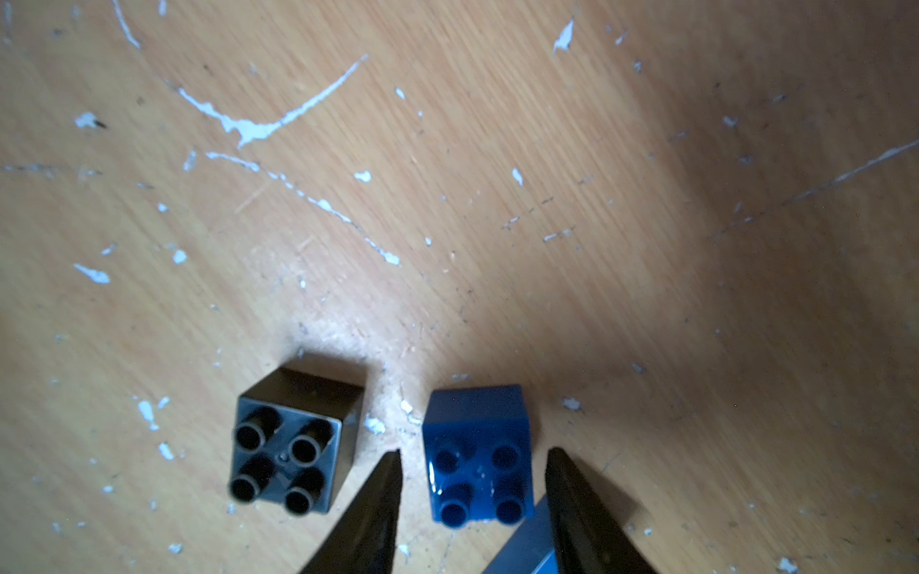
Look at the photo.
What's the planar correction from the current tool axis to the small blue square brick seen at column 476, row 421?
Shift it 0.3 cm to the right and 1.4 cm up.
